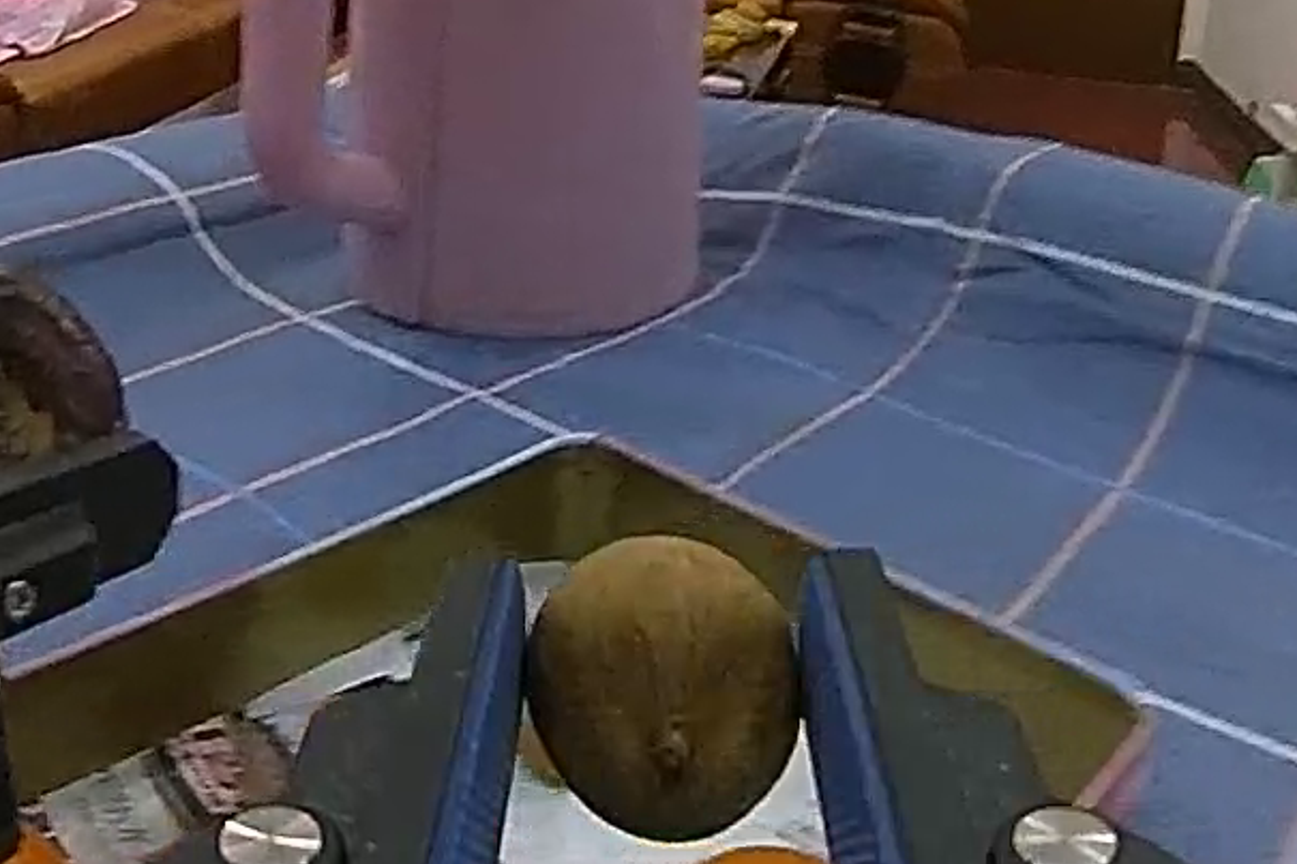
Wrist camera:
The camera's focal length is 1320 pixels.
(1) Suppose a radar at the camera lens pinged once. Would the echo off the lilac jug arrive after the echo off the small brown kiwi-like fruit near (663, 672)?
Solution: yes
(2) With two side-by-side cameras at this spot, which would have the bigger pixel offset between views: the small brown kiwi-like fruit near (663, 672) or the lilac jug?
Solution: the small brown kiwi-like fruit
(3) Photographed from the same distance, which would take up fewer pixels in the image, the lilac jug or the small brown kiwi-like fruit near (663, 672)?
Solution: the small brown kiwi-like fruit
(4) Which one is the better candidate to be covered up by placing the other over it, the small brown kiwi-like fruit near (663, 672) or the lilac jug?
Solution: the small brown kiwi-like fruit
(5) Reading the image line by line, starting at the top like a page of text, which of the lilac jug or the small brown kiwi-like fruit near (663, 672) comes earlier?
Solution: the lilac jug
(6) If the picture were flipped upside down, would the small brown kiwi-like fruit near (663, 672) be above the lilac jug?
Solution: yes
